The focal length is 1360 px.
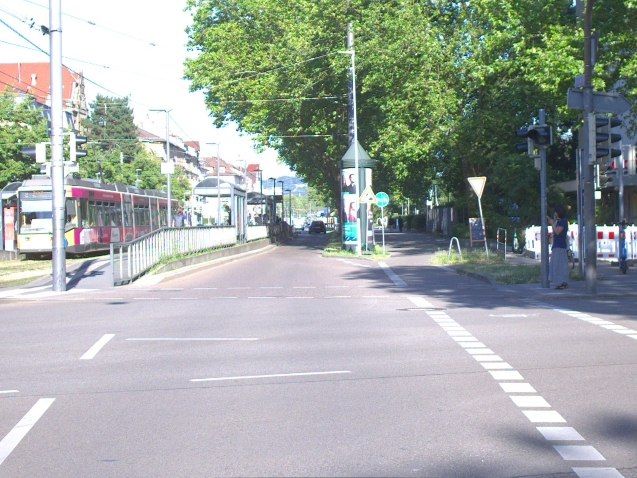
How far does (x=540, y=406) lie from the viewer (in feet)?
33.3

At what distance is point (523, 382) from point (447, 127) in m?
55.1

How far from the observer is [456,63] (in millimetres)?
65169

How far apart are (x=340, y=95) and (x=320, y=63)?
3510mm

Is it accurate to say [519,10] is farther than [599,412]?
Yes

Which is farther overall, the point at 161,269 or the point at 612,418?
the point at 161,269

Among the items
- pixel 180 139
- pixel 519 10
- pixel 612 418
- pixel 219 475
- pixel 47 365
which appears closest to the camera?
pixel 219 475

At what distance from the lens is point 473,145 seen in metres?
71.1

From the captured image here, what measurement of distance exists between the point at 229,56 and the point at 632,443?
7217cm

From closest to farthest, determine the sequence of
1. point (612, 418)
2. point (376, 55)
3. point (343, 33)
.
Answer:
1. point (612, 418)
2. point (376, 55)
3. point (343, 33)

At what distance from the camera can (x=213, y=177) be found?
63.5 m

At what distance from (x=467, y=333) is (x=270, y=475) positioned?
27.5ft

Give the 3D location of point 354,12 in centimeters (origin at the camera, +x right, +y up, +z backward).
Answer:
(182, 1139, -6901)

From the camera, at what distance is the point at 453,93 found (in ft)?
216

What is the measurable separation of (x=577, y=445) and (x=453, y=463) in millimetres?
1091

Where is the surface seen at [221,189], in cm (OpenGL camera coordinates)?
(-452, 231, -6338)

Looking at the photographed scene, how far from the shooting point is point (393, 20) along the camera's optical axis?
201 feet

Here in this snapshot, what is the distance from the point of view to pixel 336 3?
234 feet

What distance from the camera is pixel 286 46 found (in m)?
73.8

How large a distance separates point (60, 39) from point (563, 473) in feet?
71.2

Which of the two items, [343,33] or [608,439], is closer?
[608,439]

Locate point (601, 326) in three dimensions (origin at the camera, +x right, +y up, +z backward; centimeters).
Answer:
(345, -106, -1664)

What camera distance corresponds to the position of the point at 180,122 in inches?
1595
